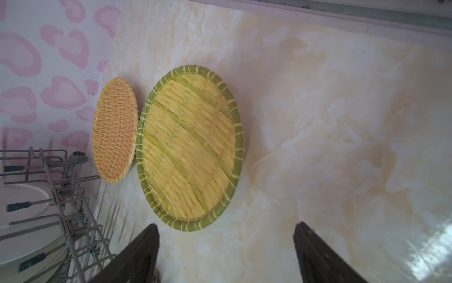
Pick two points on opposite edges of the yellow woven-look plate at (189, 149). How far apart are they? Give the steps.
True size ≈ 17.0 cm
Opposite edges: (182, 230), (197, 66)
Size in pixels = sqrt((197 - 182)^2 + (230 - 66)^2) = 165 px
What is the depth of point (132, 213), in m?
0.28
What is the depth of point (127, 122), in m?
0.28
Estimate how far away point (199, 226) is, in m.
0.16
